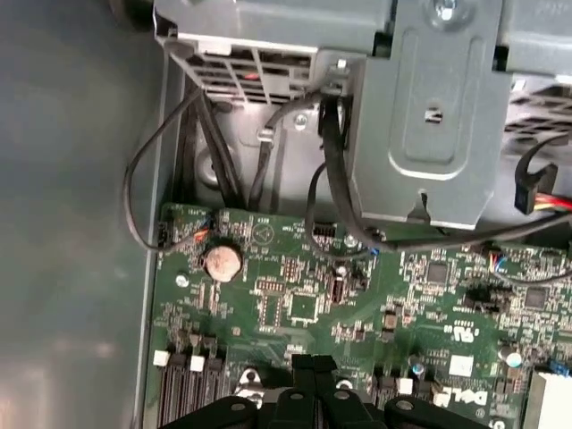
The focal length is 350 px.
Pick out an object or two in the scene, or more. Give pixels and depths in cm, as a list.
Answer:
- grey drive cage (429, 116): 11.6 cm
- coin battery (222, 260): 19.9 cm

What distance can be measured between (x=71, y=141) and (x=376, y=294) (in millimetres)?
168

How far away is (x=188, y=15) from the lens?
0.388 feet

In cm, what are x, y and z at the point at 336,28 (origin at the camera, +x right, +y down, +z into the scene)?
(1.7, -6.4, 11.7)

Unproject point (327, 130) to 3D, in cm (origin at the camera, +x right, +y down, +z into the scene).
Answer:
(1.5, -3.3, 13.2)

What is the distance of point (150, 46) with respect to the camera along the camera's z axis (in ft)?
0.565

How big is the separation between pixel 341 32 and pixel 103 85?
0.092m

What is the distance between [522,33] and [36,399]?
20.3 centimetres

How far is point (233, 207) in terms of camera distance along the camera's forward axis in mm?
213

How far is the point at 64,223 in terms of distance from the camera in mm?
123

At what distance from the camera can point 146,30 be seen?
154 mm

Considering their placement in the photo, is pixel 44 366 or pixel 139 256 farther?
pixel 139 256

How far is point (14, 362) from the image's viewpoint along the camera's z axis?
0.352 feet

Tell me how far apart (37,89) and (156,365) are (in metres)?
0.151

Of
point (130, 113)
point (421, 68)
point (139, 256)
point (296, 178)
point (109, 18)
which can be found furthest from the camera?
point (296, 178)

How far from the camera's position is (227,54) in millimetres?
128

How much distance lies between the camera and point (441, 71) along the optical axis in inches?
4.53

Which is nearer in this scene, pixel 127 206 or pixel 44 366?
pixel 44 366
